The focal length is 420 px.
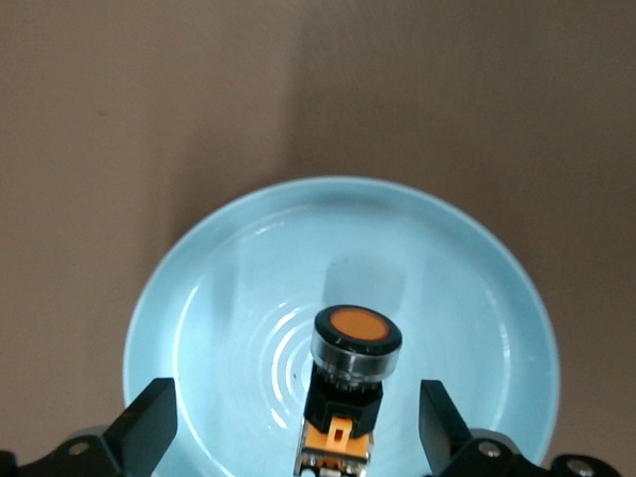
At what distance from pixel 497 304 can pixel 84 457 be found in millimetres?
156

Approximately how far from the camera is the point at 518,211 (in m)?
0.179

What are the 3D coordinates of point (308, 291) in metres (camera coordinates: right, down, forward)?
(-0.004, 0.024, 0.183)

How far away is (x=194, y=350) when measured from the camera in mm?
188

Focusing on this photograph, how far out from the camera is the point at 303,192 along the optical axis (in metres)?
0.168

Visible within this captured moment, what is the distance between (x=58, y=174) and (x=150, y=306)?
0.074 metres

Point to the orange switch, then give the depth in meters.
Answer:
[348, 386], 0.152 meters

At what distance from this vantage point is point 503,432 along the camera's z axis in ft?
0.600

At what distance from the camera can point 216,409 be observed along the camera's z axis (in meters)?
0.193

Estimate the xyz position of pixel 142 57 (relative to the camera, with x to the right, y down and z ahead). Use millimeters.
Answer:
(-74, -77, 177)

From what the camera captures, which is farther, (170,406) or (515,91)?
(515,91)

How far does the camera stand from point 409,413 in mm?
190

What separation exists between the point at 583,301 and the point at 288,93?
6.32 inches

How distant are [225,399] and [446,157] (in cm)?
14.9

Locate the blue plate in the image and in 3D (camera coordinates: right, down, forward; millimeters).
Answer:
(194, 307), at (-55, 31, 185)

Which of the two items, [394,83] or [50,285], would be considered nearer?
[394,83]

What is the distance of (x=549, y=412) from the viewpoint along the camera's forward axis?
0.171 metres

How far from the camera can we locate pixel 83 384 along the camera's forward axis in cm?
20.1

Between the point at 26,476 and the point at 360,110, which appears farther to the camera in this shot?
the point at 360,110
